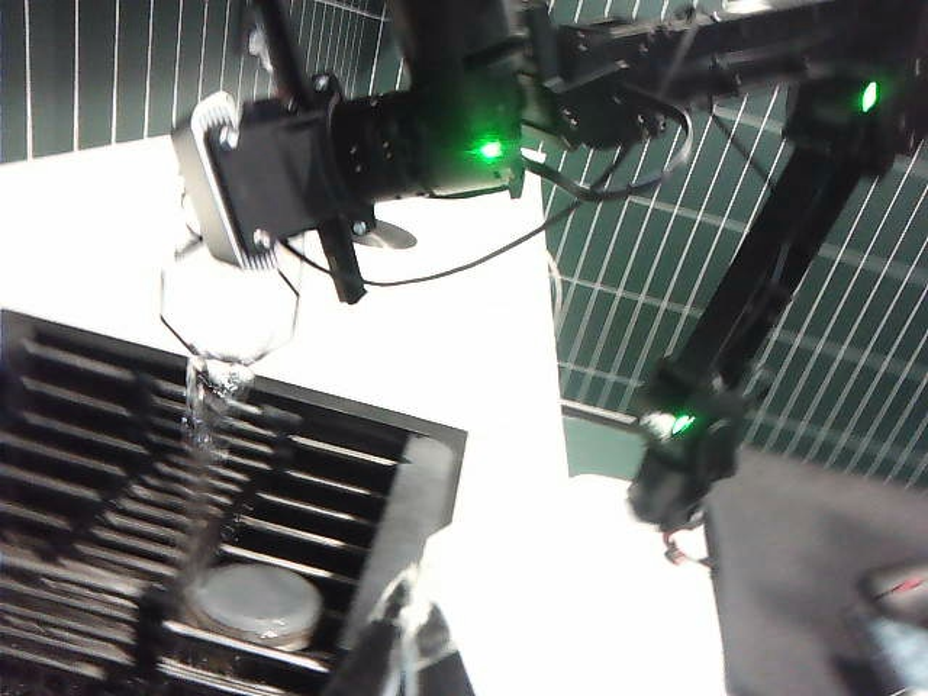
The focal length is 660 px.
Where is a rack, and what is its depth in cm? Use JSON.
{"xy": [86, 479], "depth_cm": 48.2}
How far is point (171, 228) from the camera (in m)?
0.807
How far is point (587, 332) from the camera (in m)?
2.249
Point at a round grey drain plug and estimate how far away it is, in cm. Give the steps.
Position in the image: (254, 606)
Opposite edges: (191, 584), (319, 619)
Span in pixels = √((319 − 191)² + (619 − 584)²) = 133 px
Actual span ≈ 8.1 cm
Distance from the camera = focal length × actual span / span in pixels = 660 × 8.1 / 133 = 40.2 cm
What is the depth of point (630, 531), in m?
0.571
